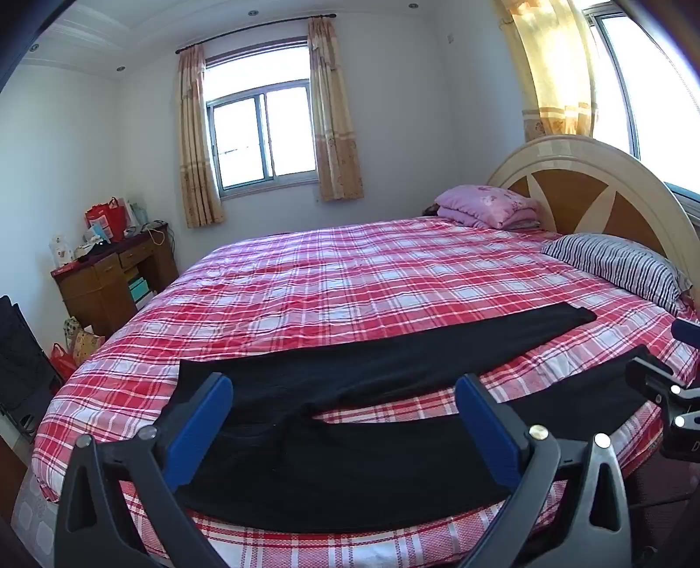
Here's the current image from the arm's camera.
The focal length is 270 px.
Query: i need the depth for the plaid bedspread near column 350, row 280
Result: ~754 mm
Query: Where in the image can you see the black pants?
Result: column 350, row 437
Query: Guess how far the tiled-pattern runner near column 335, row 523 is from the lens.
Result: can't see any tiled-pattern runner
